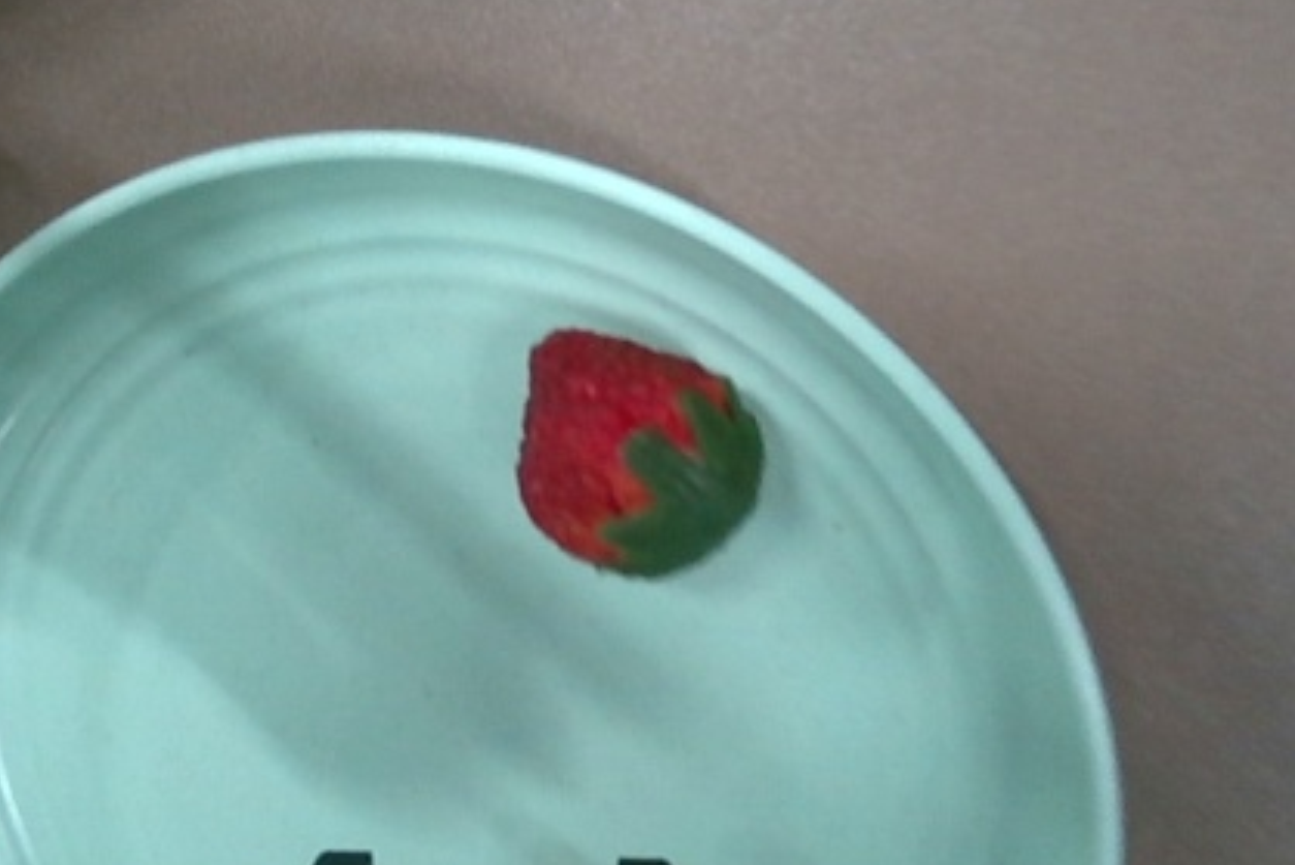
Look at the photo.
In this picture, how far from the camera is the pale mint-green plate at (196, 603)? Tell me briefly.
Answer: I'd estimate 7.9 inches.
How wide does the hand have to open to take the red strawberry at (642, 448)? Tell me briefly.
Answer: Just about 1.2 inches.
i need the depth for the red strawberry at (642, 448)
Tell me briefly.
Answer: Somewhere near 5.9 inches.
